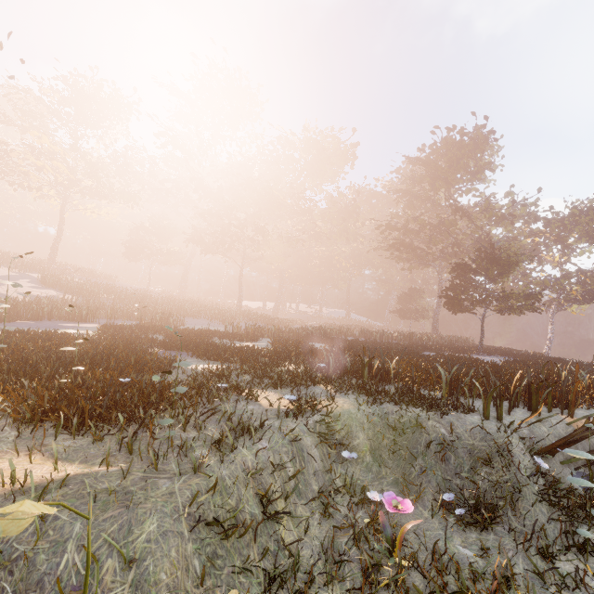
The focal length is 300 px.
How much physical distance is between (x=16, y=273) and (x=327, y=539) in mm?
42166

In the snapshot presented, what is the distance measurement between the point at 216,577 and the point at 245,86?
201 ft

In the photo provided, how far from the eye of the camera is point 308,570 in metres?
3.58

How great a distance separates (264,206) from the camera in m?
46.1

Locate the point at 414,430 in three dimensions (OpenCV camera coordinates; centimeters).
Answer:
(240, 272, 606)

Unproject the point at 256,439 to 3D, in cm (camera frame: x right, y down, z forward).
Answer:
(-62, 218, 455)

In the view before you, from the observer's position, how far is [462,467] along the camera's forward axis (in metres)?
5.65

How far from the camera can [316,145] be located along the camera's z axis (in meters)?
49.4

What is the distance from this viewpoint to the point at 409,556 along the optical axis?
364cm

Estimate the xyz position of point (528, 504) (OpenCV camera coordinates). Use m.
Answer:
(3.68, 3.30, 4.72)

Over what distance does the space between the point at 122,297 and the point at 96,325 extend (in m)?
15.5

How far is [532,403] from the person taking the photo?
7.29 metres

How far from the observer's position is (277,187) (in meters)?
50.3

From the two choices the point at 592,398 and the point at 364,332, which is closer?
the point at 592,398

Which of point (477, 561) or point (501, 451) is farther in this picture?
point (501, 451)

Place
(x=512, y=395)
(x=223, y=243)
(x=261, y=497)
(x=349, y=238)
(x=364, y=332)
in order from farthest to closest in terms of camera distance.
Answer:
(x=349, y=238) > (x=223, y=243) > (x=364, y=332) > (x=512, y=395) > (x=261, y=497)

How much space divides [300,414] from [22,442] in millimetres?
4175

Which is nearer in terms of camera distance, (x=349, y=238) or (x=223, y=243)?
(x=223, y=243)

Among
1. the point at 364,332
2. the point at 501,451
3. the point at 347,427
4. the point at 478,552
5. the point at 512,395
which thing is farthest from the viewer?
the point at 364,332

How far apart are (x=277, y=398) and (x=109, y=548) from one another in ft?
13.3

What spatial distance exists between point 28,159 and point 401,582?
168 ft

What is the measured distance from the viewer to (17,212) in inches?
3014

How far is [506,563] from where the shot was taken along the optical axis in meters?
3.66
